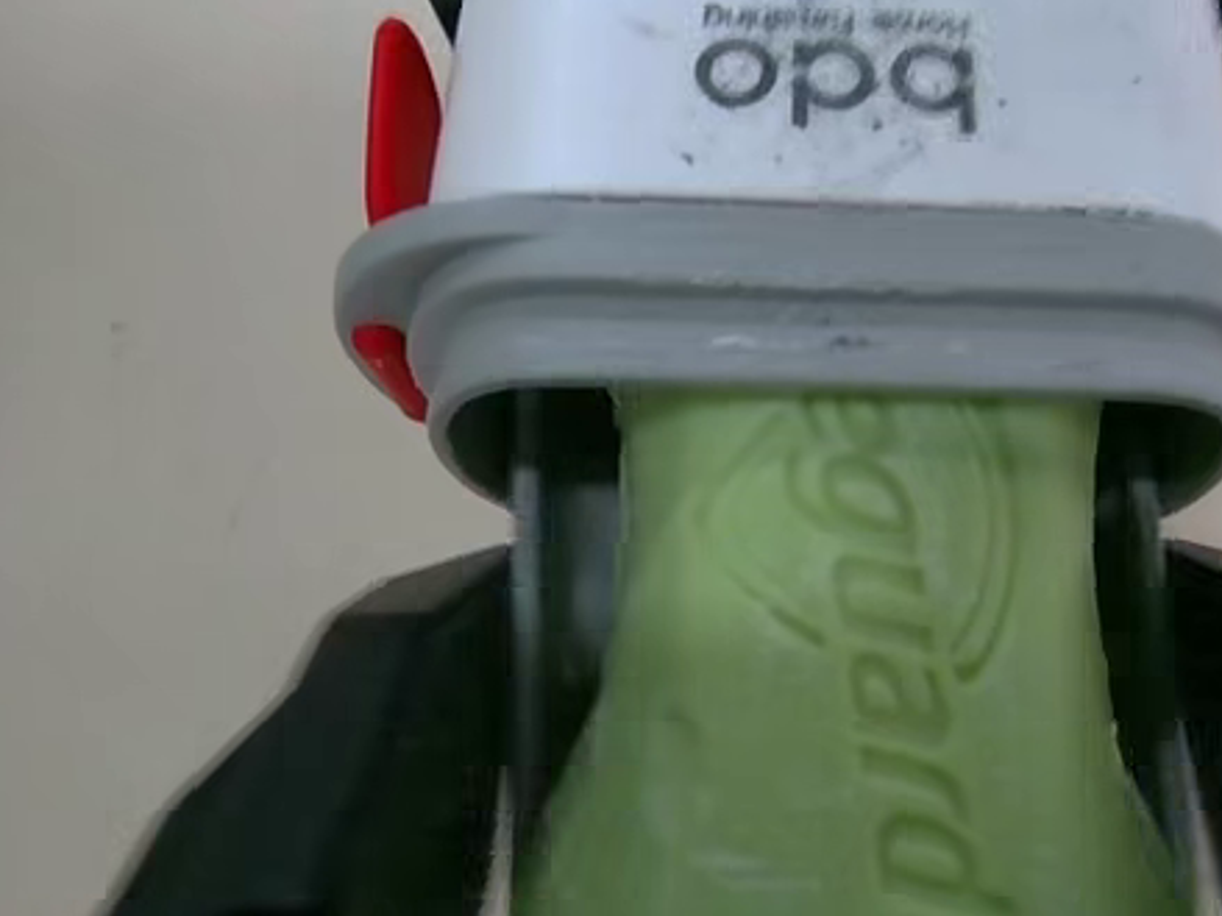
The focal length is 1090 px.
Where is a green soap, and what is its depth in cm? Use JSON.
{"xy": [855, 914], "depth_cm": 7.0}
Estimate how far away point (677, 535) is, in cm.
7.5
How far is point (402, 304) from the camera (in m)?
0.081
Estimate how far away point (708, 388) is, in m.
0.077
